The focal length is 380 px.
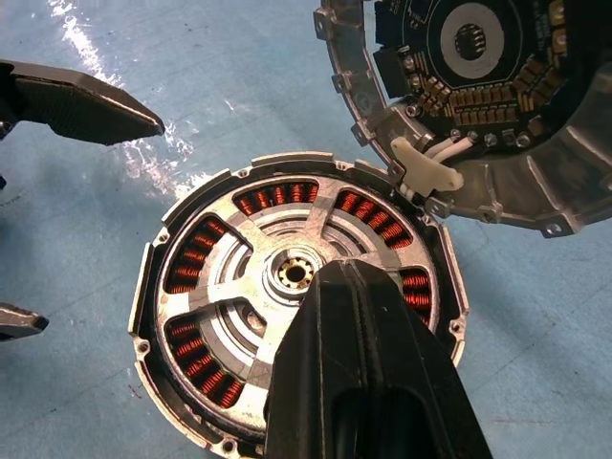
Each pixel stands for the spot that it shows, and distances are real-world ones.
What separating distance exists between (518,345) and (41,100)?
19.4cm

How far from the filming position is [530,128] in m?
0.082

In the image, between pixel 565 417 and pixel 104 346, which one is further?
pixel 104 346

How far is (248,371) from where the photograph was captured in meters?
0.106

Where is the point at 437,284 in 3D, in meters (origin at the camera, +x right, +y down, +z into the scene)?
(0.038, 0.015, 0.107)

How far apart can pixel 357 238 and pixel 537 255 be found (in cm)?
7.9

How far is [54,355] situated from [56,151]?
0.114m

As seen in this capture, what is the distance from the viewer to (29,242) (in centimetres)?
17.0

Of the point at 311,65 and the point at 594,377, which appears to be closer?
the point at 594,377

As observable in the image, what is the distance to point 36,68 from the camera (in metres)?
0.140

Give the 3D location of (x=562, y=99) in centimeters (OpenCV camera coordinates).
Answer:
(5.1, -2.6, 7.4)

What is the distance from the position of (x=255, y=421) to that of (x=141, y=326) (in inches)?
1.65

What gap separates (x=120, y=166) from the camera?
0.621ft

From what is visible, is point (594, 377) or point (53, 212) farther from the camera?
point (53, 212)

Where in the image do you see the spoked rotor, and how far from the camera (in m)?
(258, 292), 0.113 m

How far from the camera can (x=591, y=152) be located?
2.87 inches

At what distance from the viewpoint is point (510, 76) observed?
81mm

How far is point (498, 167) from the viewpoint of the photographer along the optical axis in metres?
0.092
